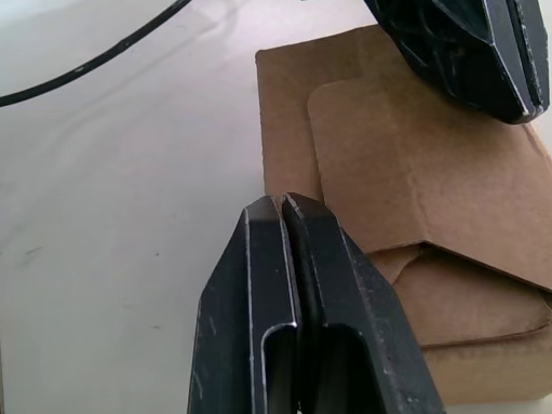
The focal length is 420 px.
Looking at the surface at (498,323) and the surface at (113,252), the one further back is the surface at (113,252).
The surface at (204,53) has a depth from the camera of 241 millimeters.
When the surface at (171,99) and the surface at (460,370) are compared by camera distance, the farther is the surface at (171,99).
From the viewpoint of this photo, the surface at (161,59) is 245 millimeters away.
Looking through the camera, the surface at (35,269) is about 185 millimeters away.
